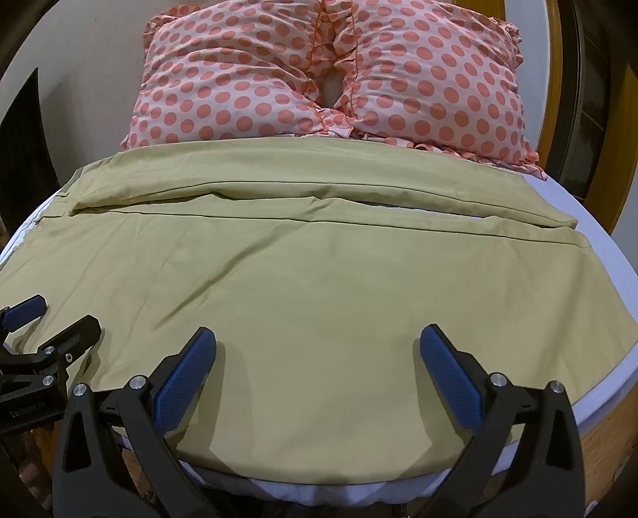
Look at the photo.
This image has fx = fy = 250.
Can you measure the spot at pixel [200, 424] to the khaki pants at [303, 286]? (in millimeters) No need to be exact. Around 93 millimeters.
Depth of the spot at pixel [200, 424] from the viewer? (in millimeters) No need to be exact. Around 78 millimeters.
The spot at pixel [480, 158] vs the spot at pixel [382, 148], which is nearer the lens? The spot at pixel [382, 148].
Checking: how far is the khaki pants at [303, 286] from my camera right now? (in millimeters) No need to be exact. Around 141 millimeters.
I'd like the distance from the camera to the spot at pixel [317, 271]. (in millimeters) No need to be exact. Around 149 millimeters.
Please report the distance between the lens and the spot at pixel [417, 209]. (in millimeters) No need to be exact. Around 208 millimeters.
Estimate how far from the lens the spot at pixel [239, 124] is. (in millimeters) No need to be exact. Around 358 millimeters.
